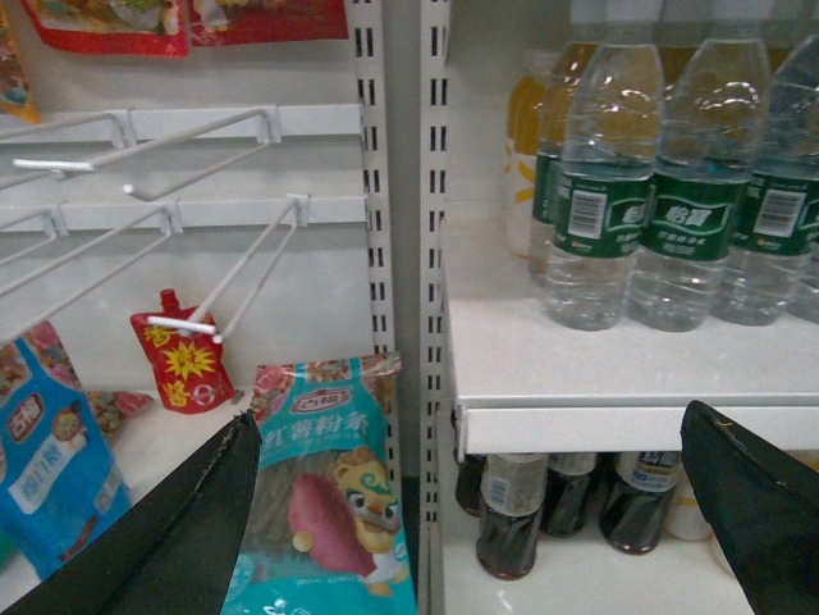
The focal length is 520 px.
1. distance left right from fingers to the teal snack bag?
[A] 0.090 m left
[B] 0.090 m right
[A] 0.090 m left
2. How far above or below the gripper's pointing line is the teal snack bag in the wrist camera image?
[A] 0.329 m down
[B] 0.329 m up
[A] 0.329 m down
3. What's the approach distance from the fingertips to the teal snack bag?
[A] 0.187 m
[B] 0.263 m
[B] 0.263 m
